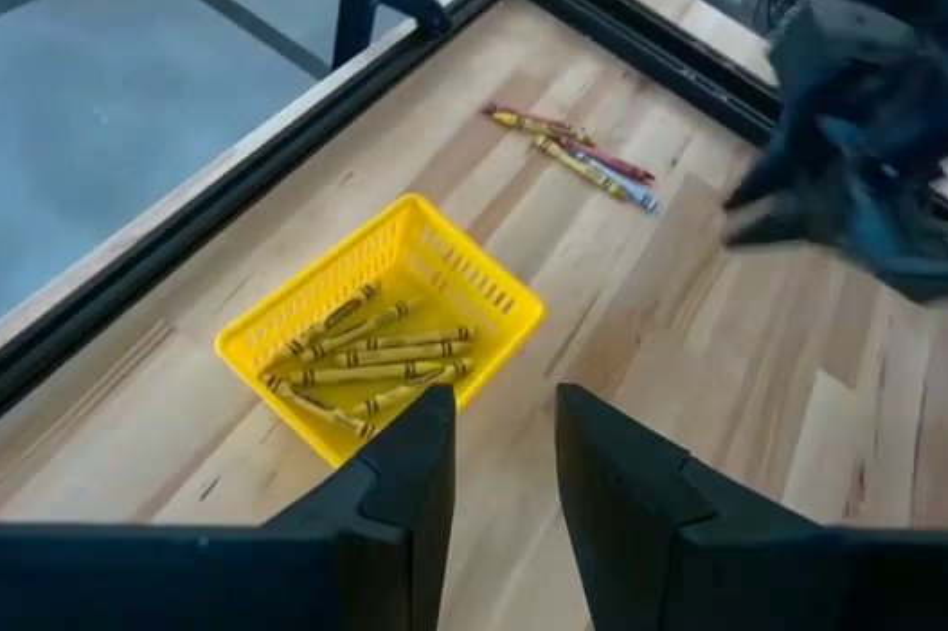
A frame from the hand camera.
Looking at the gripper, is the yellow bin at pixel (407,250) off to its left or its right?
left
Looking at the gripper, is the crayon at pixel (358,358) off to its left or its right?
left
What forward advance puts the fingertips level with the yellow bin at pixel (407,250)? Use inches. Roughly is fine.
11 inches
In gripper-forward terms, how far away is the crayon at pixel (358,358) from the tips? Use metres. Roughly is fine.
0.22 metres
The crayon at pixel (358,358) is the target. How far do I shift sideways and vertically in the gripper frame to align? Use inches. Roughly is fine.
3 inches left; 4 inches down
